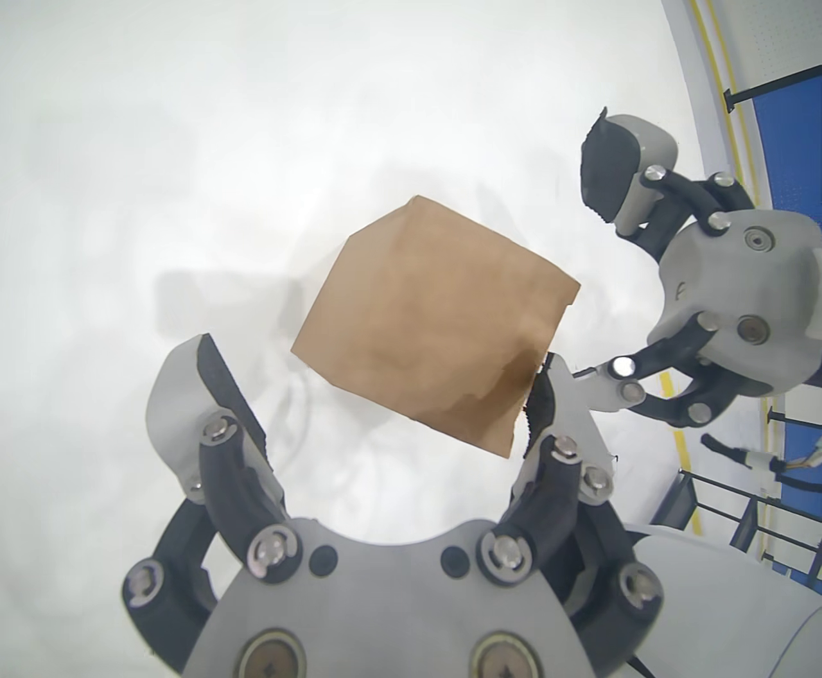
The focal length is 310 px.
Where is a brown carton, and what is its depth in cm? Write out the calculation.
Pixel: (437, 334)
Endpoints: (396, 411), (478, 223)
Size in the image = sqrt((478 - 396)**2 + (411 - 223)**2) = 205 px
Actual size ~ 7.6 cm
Depth = focal length * actual size / size in the image = 310 * 7.6 / 205 = 11.5 cm
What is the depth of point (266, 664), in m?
0.044
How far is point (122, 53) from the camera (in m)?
0.123
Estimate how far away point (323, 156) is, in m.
0.171
